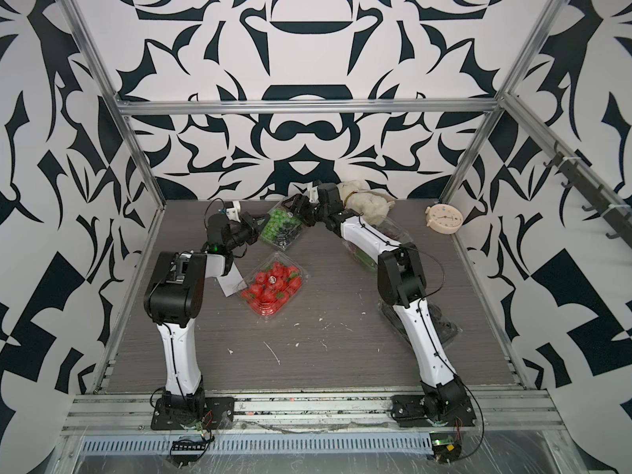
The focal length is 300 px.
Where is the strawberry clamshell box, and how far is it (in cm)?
(279, 281), 91.4 cm
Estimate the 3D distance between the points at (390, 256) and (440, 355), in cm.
24.6
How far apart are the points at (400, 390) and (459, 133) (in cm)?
85.1
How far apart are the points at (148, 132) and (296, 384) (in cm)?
92.6
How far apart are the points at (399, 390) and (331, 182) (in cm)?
60.7
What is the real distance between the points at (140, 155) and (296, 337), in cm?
82.6
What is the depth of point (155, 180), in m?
1.18
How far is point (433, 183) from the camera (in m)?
1.21
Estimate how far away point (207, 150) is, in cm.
109.2
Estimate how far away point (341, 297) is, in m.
0.96
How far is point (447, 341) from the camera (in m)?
0.79
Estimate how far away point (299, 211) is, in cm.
94.1
